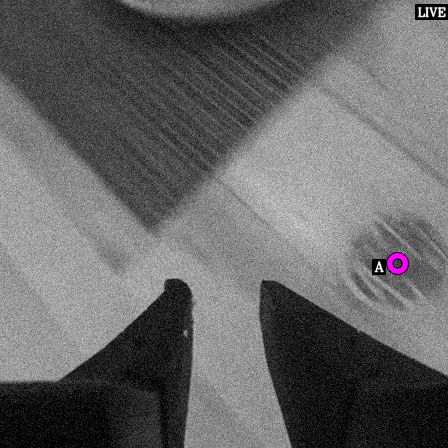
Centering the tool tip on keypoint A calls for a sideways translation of 8.7 centimetres right.
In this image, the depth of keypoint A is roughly 18.7 centimetres.
